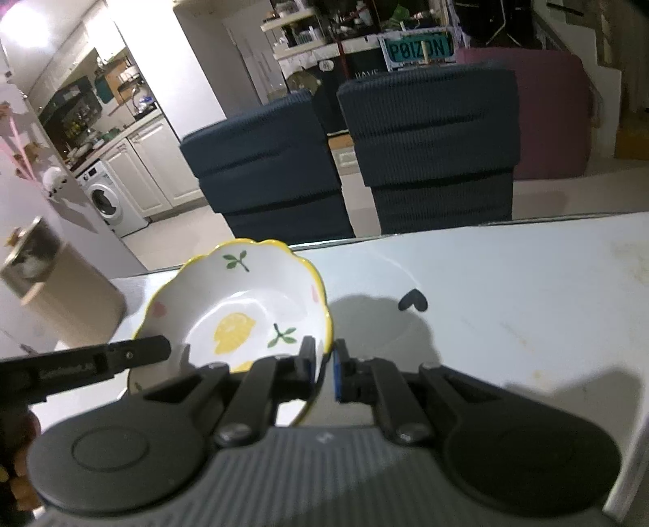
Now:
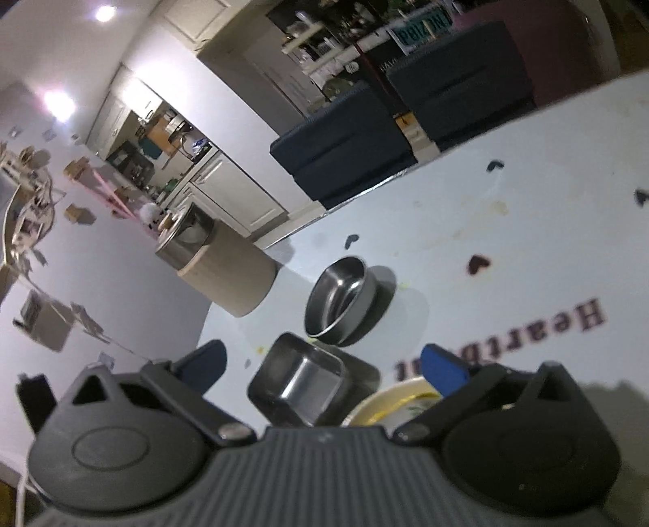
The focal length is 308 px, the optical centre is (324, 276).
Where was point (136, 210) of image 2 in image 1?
[41, 172]
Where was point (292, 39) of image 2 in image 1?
[276, 17]
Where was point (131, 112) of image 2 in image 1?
[93, 49]
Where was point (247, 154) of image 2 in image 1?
[187, 126]
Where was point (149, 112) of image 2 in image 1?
[109, 54]
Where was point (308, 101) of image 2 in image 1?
[271, 86]
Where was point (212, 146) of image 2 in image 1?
[157, 107]
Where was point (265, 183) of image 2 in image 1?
hidden
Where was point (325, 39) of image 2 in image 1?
[309, 28]
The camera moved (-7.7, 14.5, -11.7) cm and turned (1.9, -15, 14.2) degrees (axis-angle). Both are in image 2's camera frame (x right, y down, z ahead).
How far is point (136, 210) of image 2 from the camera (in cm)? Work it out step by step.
Same point in image 1: (41, 172)
Lens distortion: too large to triangulate
Depth by eye ≈ 104.9 cm
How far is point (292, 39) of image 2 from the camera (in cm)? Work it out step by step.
Same point in image 1: (276, 17)
Lens distortion: too large to triangulate
Depth by eye ≈ 150.2 cm
